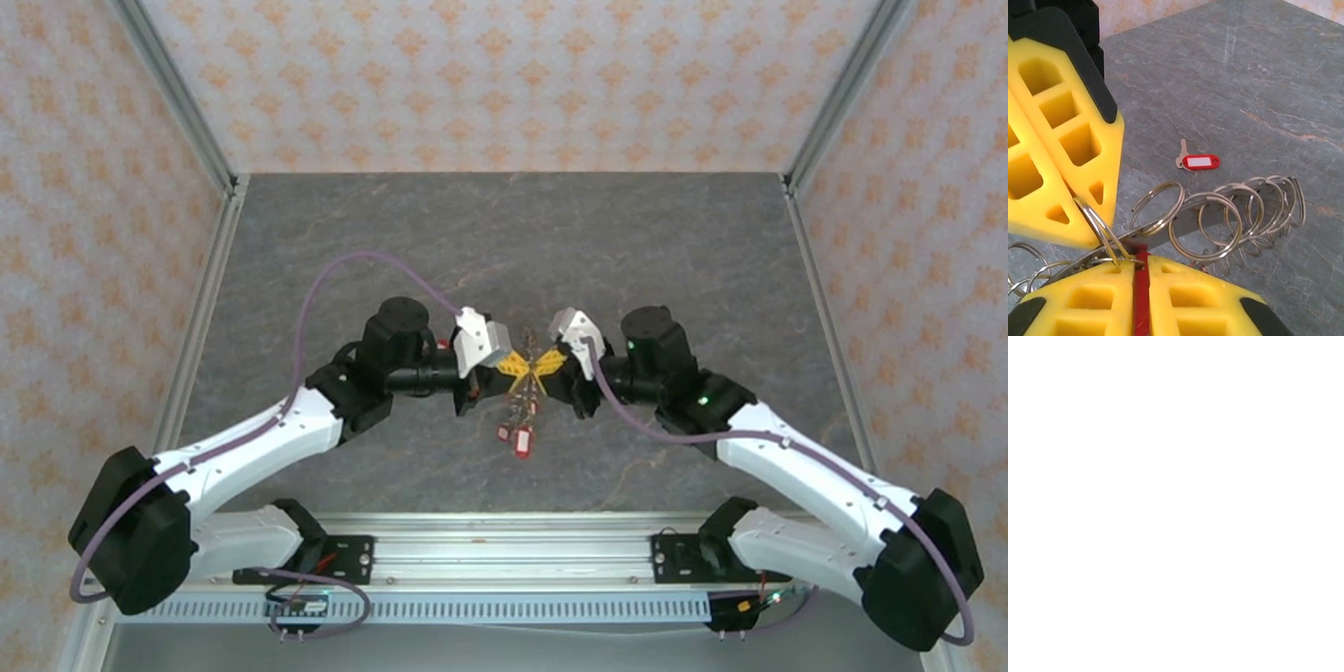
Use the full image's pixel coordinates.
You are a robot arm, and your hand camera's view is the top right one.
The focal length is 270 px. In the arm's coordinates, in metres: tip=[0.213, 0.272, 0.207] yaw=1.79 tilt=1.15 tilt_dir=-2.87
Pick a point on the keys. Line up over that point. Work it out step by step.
Keys: pixel (1199, 163)
Spot straight below the gripper: (1143, 268)
Error right in the picture: about 0.051 m
Error up in the picture: about 0.199 m
Picture right, in the arm's axes = (cos(yaw), sin(yaw)) = (cos(1.79), sin(1.79)) = (-0.217, 0.976)
Picture up, in the arm's axes = (-sin(yaw), cos(yaw)) = (-0.976, -0.217)
Move = error right * picture right + error up * picture up = 0.051 * (-0.217, 0.976) + 0.199 * (-0.976, -0.217) = (-0.205, 0.007) m
Goal = tip + move = (0.213, 0.272) + (-0.205, 0.007) = (0.008, 0.279) m
Distance to move = sqrt((-0.205)^2 + 0.007^2) = 0.205 m
Lined up to begin with (within 0.02 m)? 0.205 >= 0.02, so no
